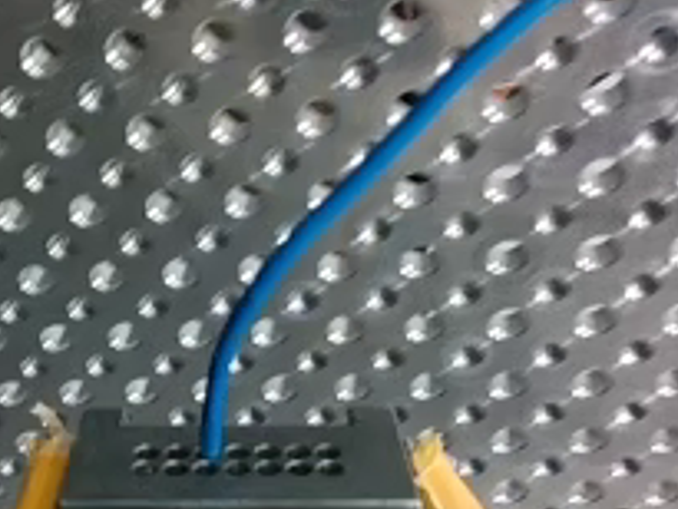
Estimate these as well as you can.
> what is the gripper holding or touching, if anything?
it looks like it has the dark grey holed block between its yellow-orange fingers.
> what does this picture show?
a blue cable runs down to a dark grey piece with two rows of holes, in front of a shiny metal surface covered in bumps.
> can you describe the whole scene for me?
a metallic surface covered in rows of shiny round bumps fills most of the view. a blue cable curves from the top right down to a dark grey block with two rows of holes at the bottom. there's a yellow-orange finger-like piece on each side of the block.
> Check if the spot at 97,8 is closer to camera than the grey holed block at 236,454. Write 1 for yes and 0 for no.
0
